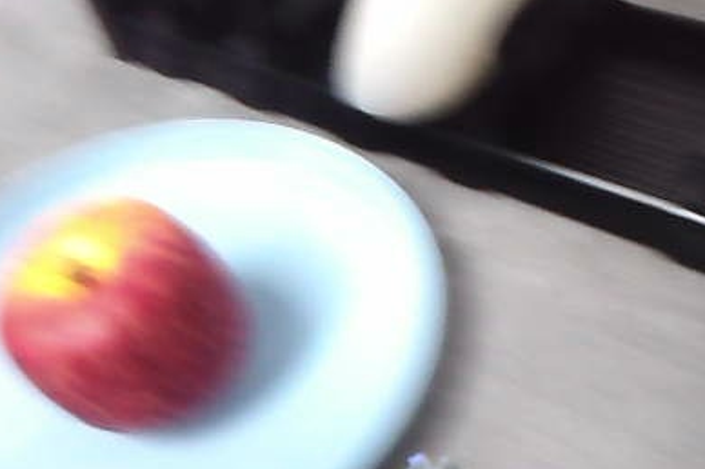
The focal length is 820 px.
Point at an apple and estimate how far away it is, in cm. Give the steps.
Pixel: (122, 313)
Edge pixels: (35, 230), (206, 401)
Size in the image = √((206 - 35)² + (401 - 230)²) = 242 px
Physical size ≈ 7.4 cm
Depth = focal length × physical size / size in the image = 820 × 7.4 / 242 = 25.1 cm
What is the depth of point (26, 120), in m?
0.400
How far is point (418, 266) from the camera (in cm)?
29.4
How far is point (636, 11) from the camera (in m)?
0.361
